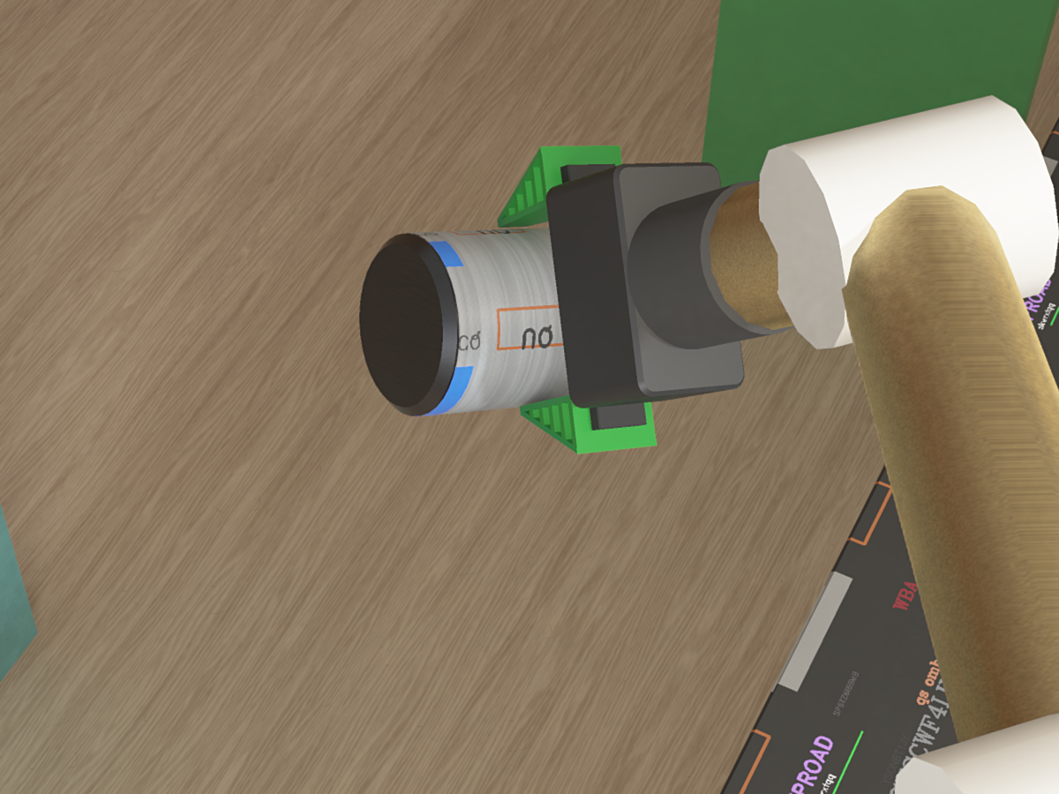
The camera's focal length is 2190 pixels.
* **closer to camera (the can near 463,321 vs the surface at 73,440):** The can near 463,321.
* **the surface at 713,270 compared to the surface at 883,768, nearer:** The surface at 713,270.
* **nearest to cam (the surface at 586,650|the surface at 493,271):** The surface at 493,271.
* **the surface at 611,457 depth from viewpoint:** 2.374 meters.
* **the surface at 749,318 depth (from camera):** 0.761 meters.
* **Euclidean the can near 463,321–the surface at 883,768:** 0.382 meters.
* **d(the surface at 611,457, the surface at 73,440):** 0.583 meters.
